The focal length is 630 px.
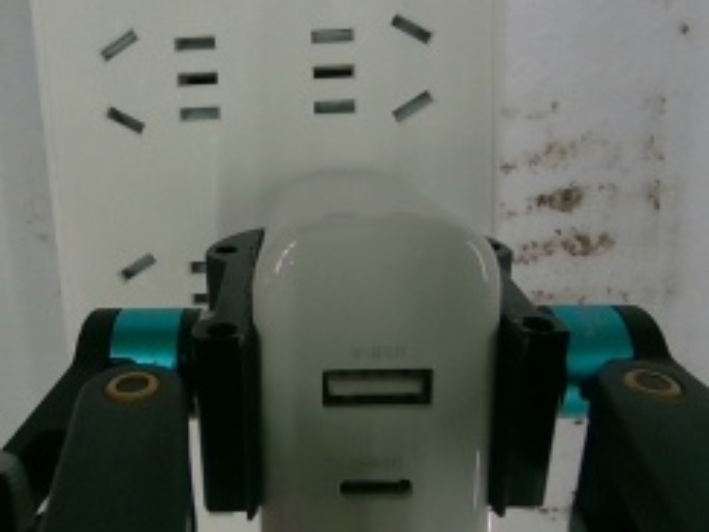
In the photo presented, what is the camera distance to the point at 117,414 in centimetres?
6.4

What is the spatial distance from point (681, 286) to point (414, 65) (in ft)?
0.287

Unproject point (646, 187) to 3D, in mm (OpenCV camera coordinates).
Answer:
(66, -18, 151)

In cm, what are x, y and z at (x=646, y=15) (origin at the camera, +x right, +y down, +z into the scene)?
(6.3, -5.5, 14.4)

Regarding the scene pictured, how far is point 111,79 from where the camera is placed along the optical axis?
4.47 inches

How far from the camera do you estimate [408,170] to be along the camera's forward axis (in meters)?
0.120

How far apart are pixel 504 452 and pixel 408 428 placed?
0.042 ft

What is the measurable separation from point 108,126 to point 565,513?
0.143 meters

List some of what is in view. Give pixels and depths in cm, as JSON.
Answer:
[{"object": "white USB charger", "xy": [376, 408], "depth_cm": 8.2}]

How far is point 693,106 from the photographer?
0.148 meters

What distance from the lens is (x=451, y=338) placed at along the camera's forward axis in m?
0.080

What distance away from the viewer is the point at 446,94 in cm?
11.7

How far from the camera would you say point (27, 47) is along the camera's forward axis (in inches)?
5.43

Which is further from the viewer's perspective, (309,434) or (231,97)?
(231,97)

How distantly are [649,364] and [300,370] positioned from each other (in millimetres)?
41

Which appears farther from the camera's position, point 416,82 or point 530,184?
point 530,184

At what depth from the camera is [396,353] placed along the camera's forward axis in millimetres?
80

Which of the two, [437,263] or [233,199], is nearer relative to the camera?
[437,263]
